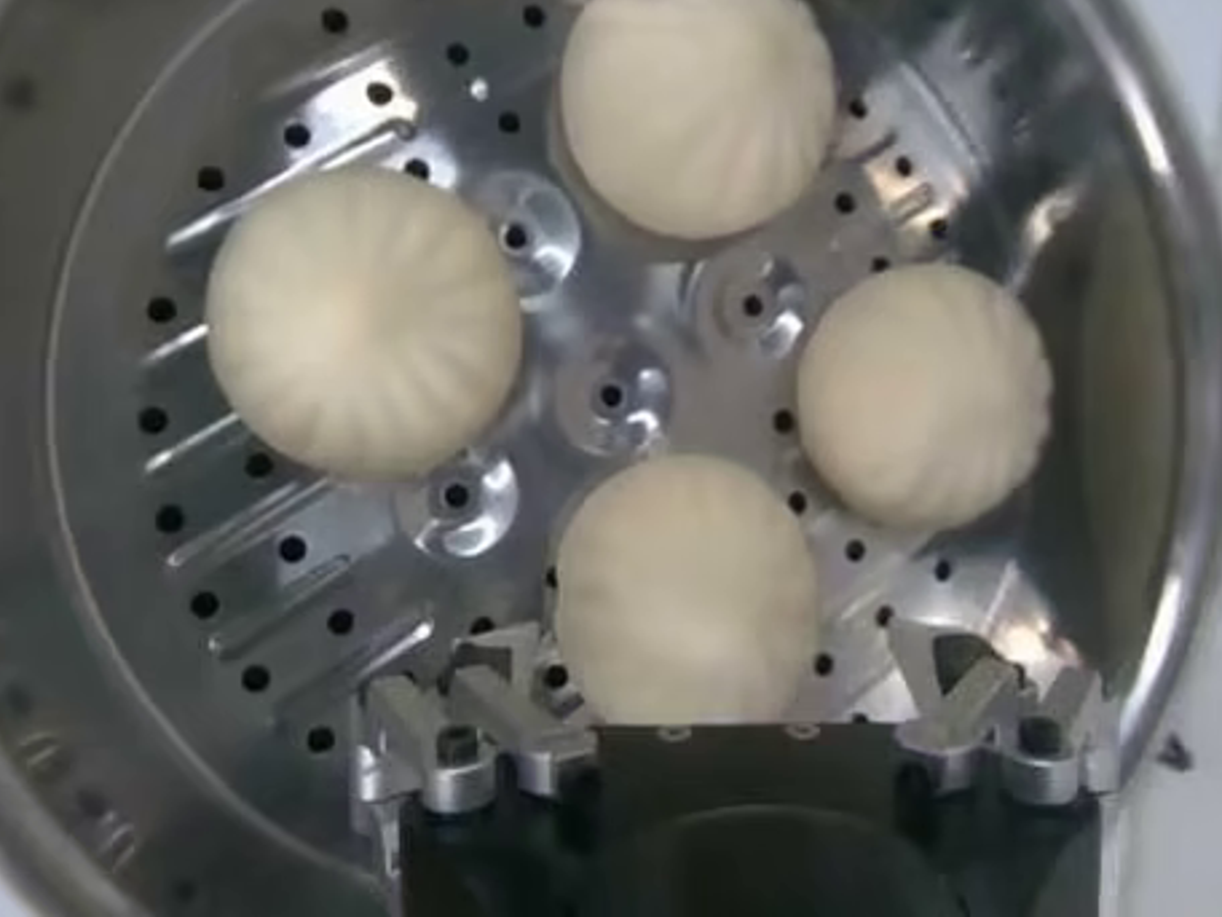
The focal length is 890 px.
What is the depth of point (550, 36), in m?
0.25
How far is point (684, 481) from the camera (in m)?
0.23
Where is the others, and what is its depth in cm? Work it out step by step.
Pixel: (368, 325)
Edges: (216, 262), (511, 383)
Span in pixels = √((511 - 216)² + (383 - 262)²) = 319 px
Actual span ≈ 7.1 cm
Depth = focal length · actual span / span in pixels = 890 · 7.1 / 319 = 19.8 cm
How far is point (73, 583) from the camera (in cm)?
20.4
